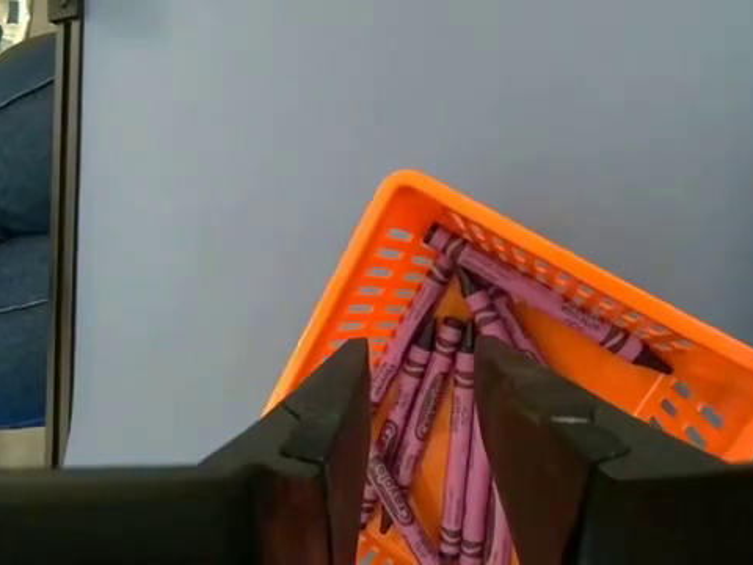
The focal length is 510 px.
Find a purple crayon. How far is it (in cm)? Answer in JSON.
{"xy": [615, 339], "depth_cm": 16.5}
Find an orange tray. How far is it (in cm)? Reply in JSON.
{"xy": [720, 402], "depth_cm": 13.0}
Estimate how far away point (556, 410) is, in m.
0.071
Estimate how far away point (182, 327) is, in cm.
25.2
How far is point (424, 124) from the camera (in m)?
0.201
